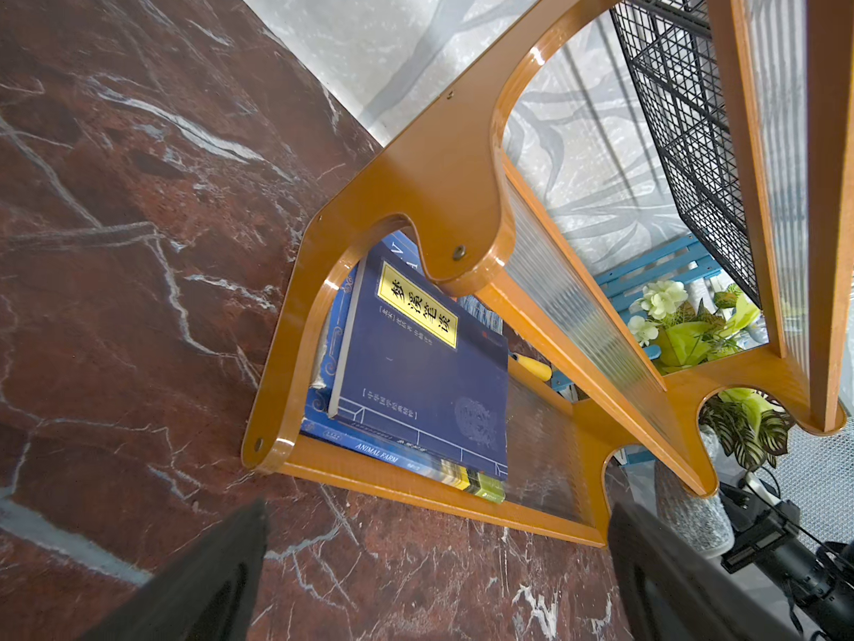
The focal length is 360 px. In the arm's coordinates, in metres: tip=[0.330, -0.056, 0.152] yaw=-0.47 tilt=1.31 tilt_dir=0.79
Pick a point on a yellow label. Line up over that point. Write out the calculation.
Yellow label: at (398, 290)
Going straight down, the gripper lands at: (205, 572)
Offset right in the picture ≈ 0.051 m
Offset up in the picture ≈ 0.171 m
Picture right, in the arm's axes = (cos(yaw), sin(yaw)) = (cos(-0.47), sin(-0.47)) = (0.892, -0.453)
Picture up, in the arm's axes = (-sin(yaw), cos(yaw)) = (0.453, 0.892)
Move = offset right · picture right + offset up · picture up = 0.051 · (0.892, -0.453) + 0.171 · (0.453, 0.892) = (0.123, 0.129) m
Target = tip + move = (0.330, -0.056) + (0.123, 0.129) = (0.453, 0.073) m
Distance to move = √(0.123² + 0.129²) = 0.178 m
Lined up before moving (within 0.02 m)? 0.178 ≥ 0.02, so no
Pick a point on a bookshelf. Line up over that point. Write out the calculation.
Bookshelf: at (495, 250)
Going straight down, the gripper lands at: (205, 572)
Offset right in the picture ≈ -0.002 m
Offset up in the picture ≈ 0.079 m
Picture right, in the arm's axes = (cos(yaw), sin(yaw)) = (cos(-0.47), sin(-0.47)) = (0.892, -0.453)
Picture up, in the arm's axes = (-sin(yaw), cos(yaw)) = (0.453, 0.892)
Move = offset right · picture right + offset up · picture up = -0.002 · (0.892, -0.453) + 0.079 · (0.453, 0.892) = (0.034, 0.071) m
Target = tip + move = (0.330, -0.056) + (0.034, 0.071) = (0.364, 0.015) m
Distance to move = √(0.034² + 0.071²) = 0.079 m
Lined up before moving (within 0.02 m)? 0.079 ≥ 0.02, so no
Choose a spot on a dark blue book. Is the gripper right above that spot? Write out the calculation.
Dark blue book: at (420, 385)
Going straight down, the gripper lands at: (205, 572)
Offset right in the picture ≈ 0.087 m
Offset up in the picture ≈ 0.111 m
Picture right, in the arm's axes = (cos(yaw), sin(yaw)) = (cos(-0.47), sin(-0.47)) = (0.892, -0.453)
Picture up, in the arm's axes = (-sin(yaw), cos(yaw)) = (0.453, 0.892)
Move = offset right · picture right + offset up · picture up = 0.087 · (0.892, -0.453) + 0.111 · (0.453, 0.892) = (0.128, 0.060) m
Target = tip + move = (0.330, -0.056) + (0.128, 0.060) = (0.458, 0.004) m
Distance to move = √(0.128² + 0.060²) = 0.141 m
Lined up (within 0.02 m)? 0.141 ≥ 0.02, so no
